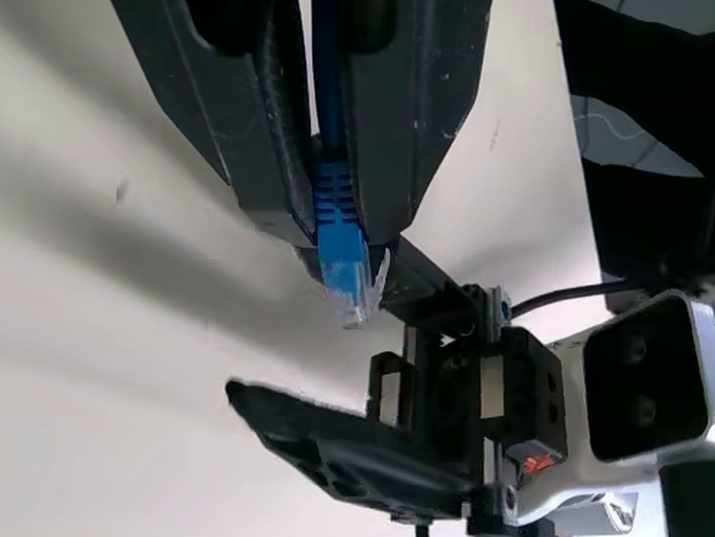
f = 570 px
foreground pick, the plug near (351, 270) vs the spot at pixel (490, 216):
the plug near (351, 270)
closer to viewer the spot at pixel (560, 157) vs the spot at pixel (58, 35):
the spot at pixel (58, 35)
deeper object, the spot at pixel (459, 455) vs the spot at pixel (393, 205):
the spot at pixel (459, 455)
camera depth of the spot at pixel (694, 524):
12.4 centimeters
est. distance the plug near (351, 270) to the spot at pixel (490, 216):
20.0 centimeters
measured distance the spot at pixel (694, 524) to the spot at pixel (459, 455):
5.9 centimeters
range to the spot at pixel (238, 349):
24.3 centimeters
